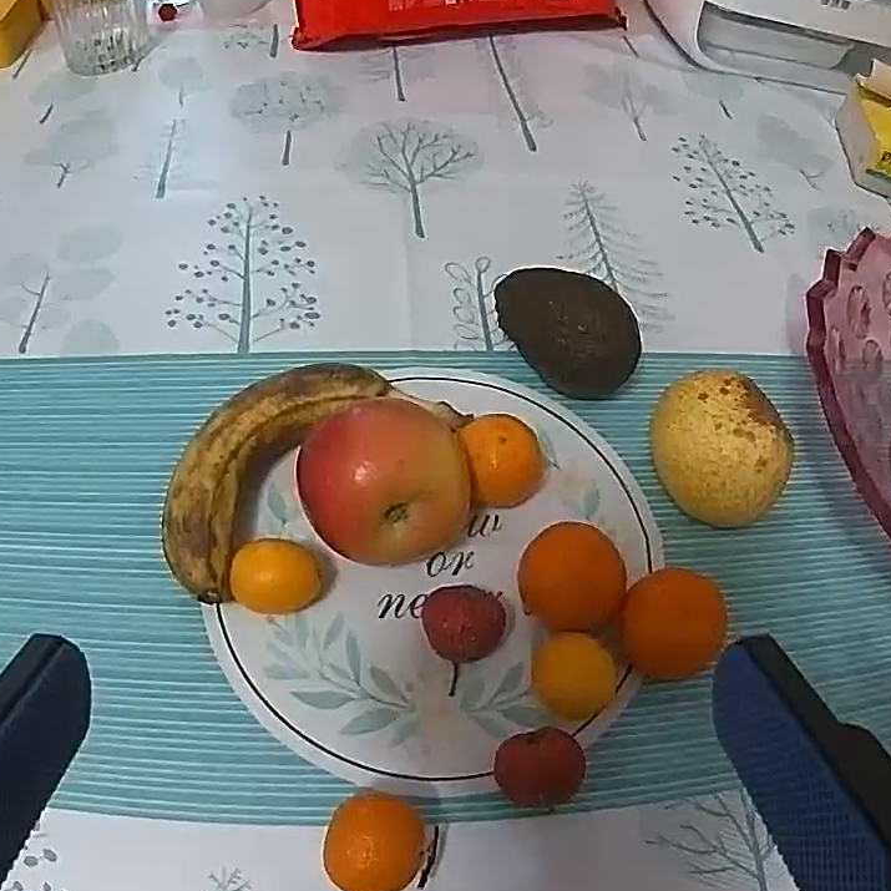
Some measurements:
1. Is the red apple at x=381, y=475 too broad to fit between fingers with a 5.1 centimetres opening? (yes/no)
Yes
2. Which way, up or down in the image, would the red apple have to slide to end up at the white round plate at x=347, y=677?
down
